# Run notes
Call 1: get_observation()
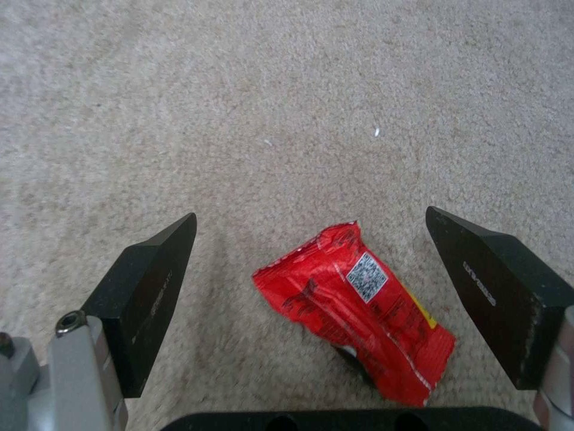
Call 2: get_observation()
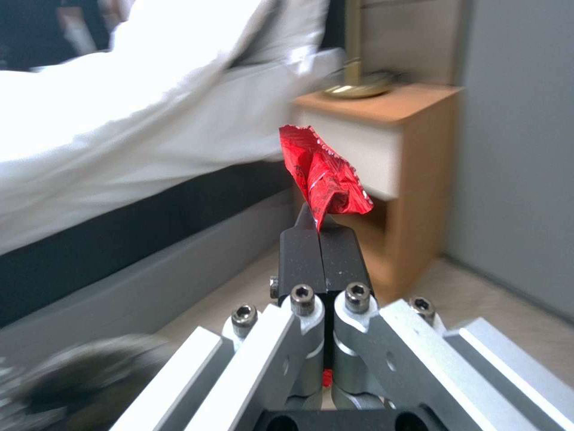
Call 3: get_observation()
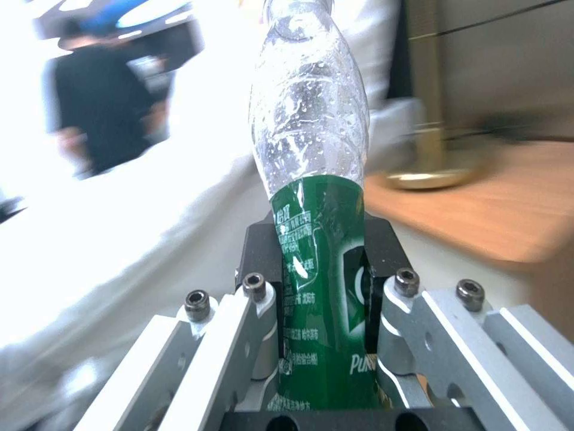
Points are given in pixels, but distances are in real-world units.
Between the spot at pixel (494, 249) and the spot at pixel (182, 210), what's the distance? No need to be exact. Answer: Approximately 499 mm
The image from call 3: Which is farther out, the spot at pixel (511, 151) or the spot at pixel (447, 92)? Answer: The spot at pixel (447, 92)
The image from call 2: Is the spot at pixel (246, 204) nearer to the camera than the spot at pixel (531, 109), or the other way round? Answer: The spot at pixel (531, 109)
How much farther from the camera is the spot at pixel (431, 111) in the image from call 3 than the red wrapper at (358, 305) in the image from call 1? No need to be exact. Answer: 412 mm
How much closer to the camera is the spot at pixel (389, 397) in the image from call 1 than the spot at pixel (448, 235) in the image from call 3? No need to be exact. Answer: 298 mm
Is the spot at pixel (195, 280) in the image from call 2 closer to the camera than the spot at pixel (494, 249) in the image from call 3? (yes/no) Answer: No
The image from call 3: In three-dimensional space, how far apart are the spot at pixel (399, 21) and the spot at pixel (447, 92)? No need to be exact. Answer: Approximately 166 mm
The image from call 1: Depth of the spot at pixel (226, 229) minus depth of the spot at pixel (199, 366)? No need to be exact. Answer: Approximately 27 mm
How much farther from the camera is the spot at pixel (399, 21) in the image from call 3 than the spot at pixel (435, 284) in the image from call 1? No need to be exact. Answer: 482 mm
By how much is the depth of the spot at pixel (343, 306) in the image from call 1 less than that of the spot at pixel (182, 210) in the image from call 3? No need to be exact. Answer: 429 mm
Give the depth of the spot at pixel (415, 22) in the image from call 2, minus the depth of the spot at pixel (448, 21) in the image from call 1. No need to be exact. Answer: 603 mm
